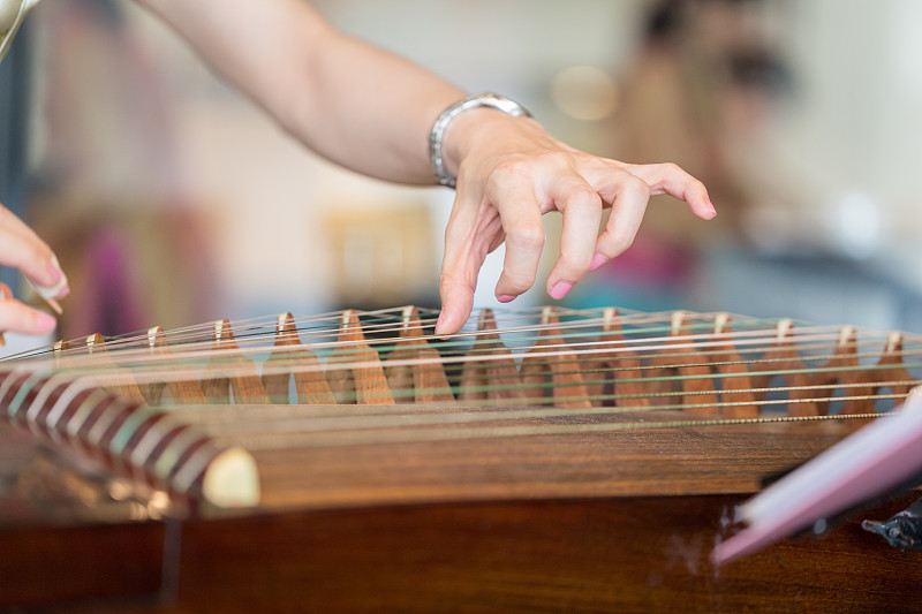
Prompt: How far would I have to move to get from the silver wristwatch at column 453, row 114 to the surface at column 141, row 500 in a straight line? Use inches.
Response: 15.2 inches

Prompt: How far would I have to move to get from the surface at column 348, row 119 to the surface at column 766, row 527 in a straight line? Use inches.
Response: 19.9 inches

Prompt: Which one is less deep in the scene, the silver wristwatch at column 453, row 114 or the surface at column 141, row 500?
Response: the surface at column 141, row 500

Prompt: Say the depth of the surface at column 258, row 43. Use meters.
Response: 0.932 meters

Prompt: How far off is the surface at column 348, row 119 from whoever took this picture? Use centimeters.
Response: 90.3 centimeters

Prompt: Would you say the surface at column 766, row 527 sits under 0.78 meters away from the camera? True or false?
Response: true

